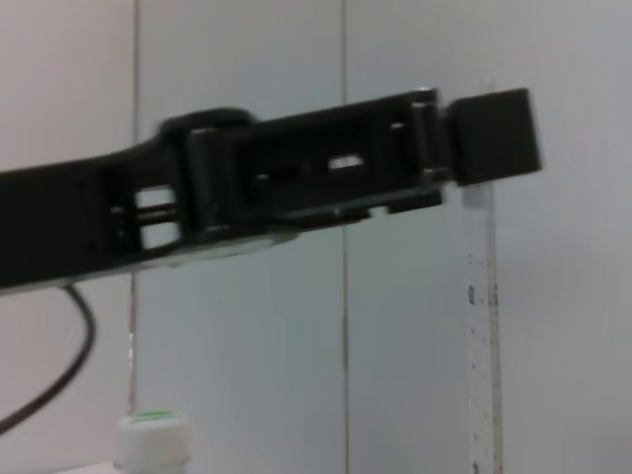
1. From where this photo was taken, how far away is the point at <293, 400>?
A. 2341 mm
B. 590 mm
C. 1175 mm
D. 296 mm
B.
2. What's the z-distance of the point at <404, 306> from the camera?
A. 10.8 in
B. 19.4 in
B.
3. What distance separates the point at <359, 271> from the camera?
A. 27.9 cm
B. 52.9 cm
B.
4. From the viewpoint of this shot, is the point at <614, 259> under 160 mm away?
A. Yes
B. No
B.
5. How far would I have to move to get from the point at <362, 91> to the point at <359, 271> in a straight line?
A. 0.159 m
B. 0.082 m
A.
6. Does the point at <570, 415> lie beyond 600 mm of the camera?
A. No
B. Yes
A.
